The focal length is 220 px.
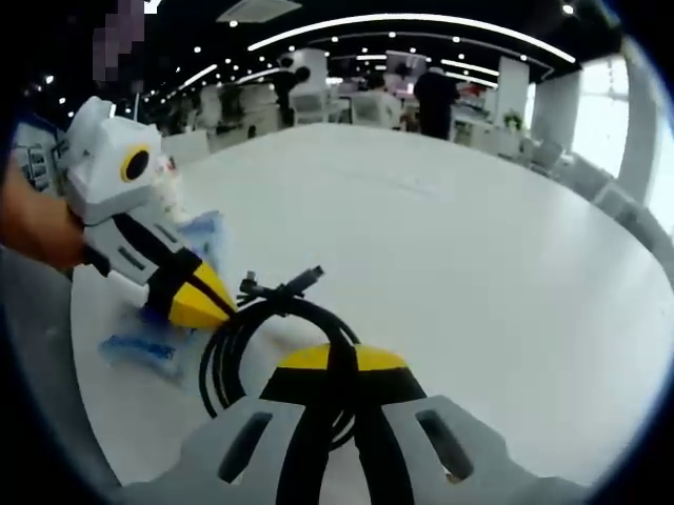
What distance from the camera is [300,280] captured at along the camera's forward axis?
14.3cm

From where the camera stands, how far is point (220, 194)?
37.5 centimetres

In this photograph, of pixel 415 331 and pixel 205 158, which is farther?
pixel 205 158

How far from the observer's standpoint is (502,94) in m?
3.081

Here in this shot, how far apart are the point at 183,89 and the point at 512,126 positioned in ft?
19.410

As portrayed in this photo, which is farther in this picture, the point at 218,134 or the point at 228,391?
the point at 218,134

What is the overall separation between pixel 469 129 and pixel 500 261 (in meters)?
2.887

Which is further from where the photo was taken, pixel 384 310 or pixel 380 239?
pixel 380 239

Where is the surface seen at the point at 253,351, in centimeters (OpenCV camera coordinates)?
(-6.7, 8.0, 14.9)

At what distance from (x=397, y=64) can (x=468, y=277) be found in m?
3.371

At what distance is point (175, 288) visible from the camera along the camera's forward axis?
0.116 meters

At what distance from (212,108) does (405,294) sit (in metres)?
5.399

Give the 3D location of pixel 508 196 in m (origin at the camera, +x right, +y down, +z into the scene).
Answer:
(0.365, -0.114, 0.380)

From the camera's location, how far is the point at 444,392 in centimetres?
12.0

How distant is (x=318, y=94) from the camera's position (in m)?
2.287

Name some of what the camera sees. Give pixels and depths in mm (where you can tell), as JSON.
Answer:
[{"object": "table", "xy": [474, 242], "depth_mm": 252}, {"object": "bluish packet", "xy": [147, 347]}, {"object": "cable", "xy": [237, 342]}]

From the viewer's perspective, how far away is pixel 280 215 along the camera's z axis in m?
0.303

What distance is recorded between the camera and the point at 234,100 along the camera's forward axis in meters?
3.801
